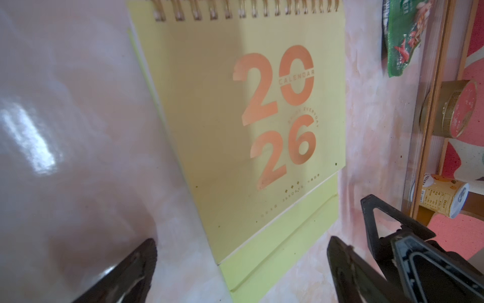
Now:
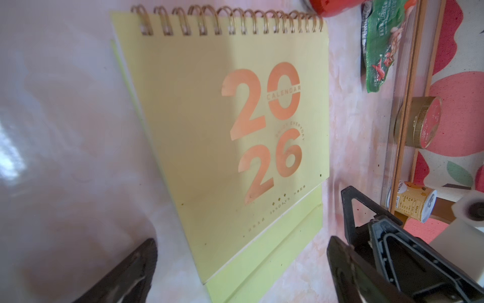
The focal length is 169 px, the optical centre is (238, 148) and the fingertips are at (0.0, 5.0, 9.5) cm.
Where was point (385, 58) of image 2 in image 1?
[410, 38]
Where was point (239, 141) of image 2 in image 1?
[251, 127]
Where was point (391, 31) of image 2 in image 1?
[417, 8]
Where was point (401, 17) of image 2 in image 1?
out of view
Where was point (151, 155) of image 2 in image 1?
[166, 139]
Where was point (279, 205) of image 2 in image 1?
[292, 192]
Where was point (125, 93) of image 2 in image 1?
[142, 79]
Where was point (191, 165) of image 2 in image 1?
[204, 149]
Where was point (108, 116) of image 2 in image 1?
[127, 102]
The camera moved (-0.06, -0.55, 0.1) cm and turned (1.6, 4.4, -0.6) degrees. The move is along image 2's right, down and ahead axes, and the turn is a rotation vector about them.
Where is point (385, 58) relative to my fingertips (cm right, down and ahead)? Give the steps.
Match in image 1: (410, 38)
Lens distortion: small
Corrected for the turn = (410, 38) rotated by (-1.6, -4.4, 0.6) degrees = (384, 53)
Shift in y = 53 - 58 = -5 px, too small to triangulate
Depth by eye ≈ 19.7 cm
Right of the camera ≈ 17.2 cm
Down from the camera ≈ -9.8 cm
From the fingertips = (right, down, depth) - fingertips = (17.2, -9.8, 19.7) - (0.0, 5.0, 9.5) = (17.2, -14.8, 10.2) cm
Is that point where the fingertips would close? no
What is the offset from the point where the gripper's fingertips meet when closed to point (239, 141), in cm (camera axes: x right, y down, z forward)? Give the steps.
Match in image 1: (251, 127)
Lens distortion: small
Corrected for the turn = (251, 127) rotated by (-1.6, -4.4, 0.6) degrees = (238, 132)
Shift in y = 132 - 141 = -9 px, too small to triangulate
Depth by eye ≈ 10.4 cm
Right of the camera = (x - centre x) · depth / focal length = (239 - 238) · 10.4 / 169 = 0.1 cm
Down from the camera = (y - centre y) · depth / focal length = (141 - 148) · 10.4 / 169 = -0.4 cm
From the fingertips = (right, down, depth) - fingertips = (0.1, -0.4, 10.4) - (0.0, 5.0, 9.5) = (0.1, -5.4, 0.9) cm
Is that point where the fingertips would close? no
